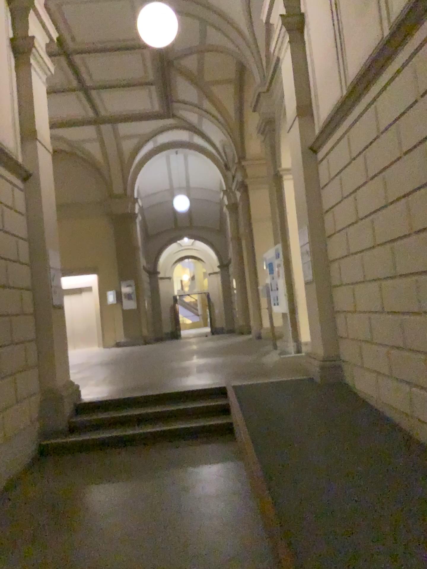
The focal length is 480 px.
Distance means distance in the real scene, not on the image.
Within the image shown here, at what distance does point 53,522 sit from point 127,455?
1.29 m

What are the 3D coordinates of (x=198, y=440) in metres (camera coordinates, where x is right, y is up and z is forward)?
(-0.14, -1.60, 4.69)

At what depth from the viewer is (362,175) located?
423 cm

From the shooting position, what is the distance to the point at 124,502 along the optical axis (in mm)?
3369

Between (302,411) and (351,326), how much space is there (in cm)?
116

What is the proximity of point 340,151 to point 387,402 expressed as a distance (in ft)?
8.05

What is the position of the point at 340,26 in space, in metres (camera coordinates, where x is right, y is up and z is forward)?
(1.21, 2.38, 4.49)

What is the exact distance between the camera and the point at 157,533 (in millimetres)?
2865

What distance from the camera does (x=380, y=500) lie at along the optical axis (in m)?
2.68

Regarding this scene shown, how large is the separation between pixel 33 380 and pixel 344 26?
455cm

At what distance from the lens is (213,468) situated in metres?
3.84

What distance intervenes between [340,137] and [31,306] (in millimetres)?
3598

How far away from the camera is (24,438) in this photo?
14.5 feet

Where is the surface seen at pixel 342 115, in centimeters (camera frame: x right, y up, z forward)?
(126, 158, 461)

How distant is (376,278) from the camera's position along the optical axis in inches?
164

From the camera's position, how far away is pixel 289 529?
2.58 m

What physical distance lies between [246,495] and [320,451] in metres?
0.62

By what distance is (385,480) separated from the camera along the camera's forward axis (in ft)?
9.52
